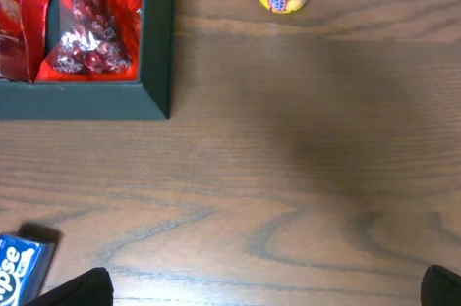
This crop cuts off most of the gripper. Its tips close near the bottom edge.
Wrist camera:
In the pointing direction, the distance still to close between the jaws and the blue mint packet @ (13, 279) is 126 mm.
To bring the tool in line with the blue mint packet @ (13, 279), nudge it left.
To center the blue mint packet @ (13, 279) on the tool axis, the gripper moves 204 mm left and 113 mm down.
